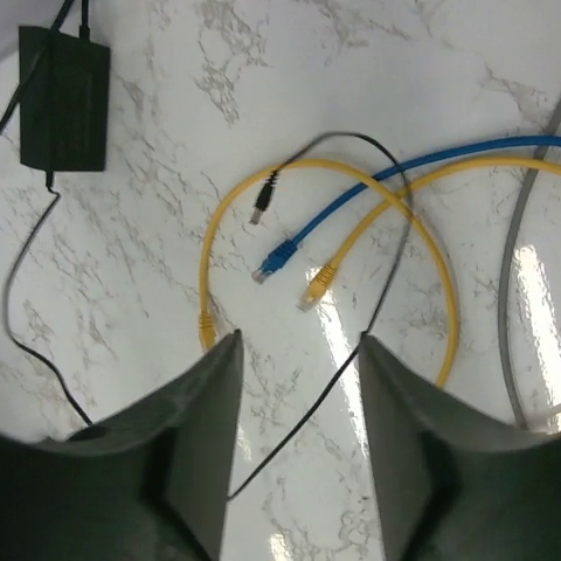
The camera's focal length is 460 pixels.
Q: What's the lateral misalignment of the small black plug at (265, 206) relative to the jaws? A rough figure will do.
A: It comes to 3 cm left.
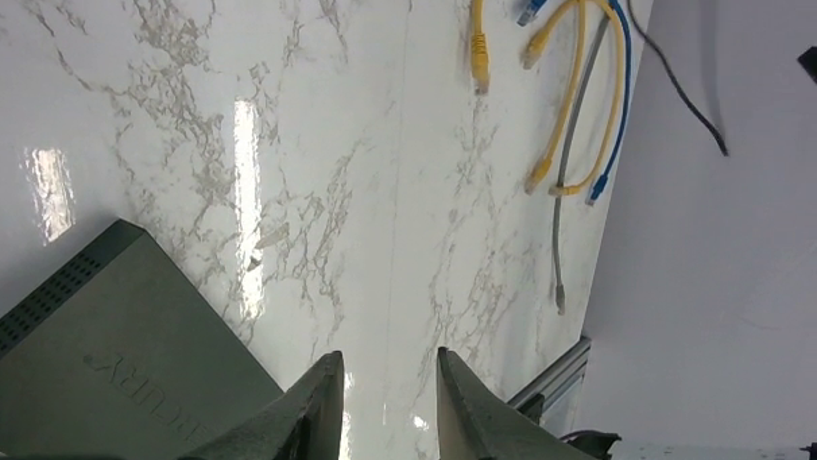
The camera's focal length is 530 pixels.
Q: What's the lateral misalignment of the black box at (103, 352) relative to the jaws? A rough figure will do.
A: It comes to 12 cm left.
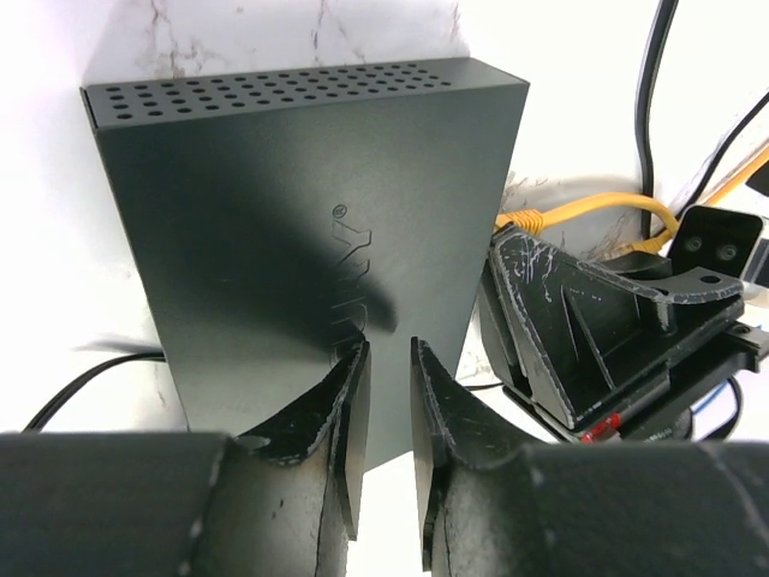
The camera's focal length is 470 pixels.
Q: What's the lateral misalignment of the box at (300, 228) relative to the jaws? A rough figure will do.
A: It comes to 2 cm left.
